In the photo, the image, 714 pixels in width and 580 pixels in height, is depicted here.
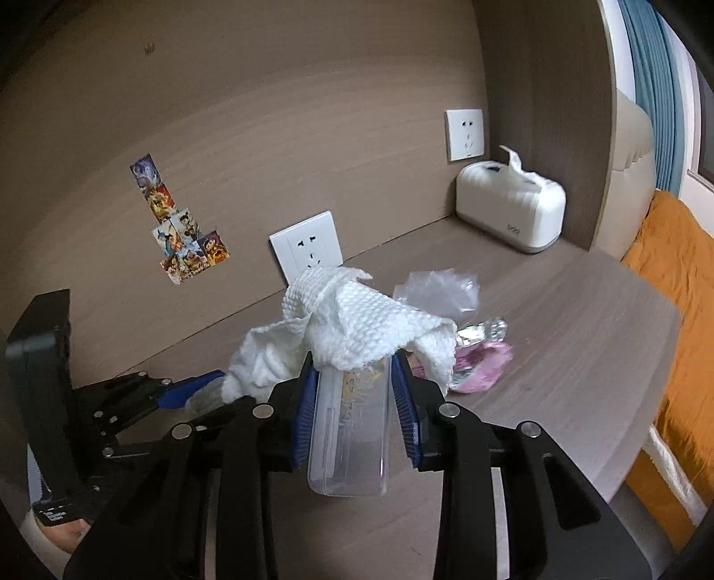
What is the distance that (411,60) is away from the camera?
0.26 metres

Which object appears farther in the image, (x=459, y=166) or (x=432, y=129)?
(x=459, y=166)

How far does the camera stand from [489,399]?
0.679 ft

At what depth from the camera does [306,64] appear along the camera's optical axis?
223mm

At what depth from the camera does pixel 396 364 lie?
10.6 cm

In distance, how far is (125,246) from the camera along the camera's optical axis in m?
0.24

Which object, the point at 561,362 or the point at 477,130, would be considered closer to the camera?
the point at 561,362

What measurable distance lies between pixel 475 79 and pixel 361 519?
0.57 metres

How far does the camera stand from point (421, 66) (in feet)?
0.89

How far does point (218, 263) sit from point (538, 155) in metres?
0.49

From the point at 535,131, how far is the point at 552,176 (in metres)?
0.08

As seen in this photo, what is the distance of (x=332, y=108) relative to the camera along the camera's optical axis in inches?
10.58

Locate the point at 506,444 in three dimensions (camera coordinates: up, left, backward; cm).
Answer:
(-4.5, -4.5, -6.4)

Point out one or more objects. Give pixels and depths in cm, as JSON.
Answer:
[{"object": "wrappers", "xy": [480, 357], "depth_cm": 18.4}, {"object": "tissue box", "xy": [513, 214], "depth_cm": 32.2}, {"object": "wall", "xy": [268, 134], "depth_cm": 25.6}]

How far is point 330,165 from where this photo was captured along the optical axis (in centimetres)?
31.0

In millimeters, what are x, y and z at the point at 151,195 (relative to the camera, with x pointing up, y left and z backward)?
(108, 223, -227)

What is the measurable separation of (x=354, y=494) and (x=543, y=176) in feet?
1.55

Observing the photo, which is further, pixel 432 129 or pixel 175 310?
pixel 432 129
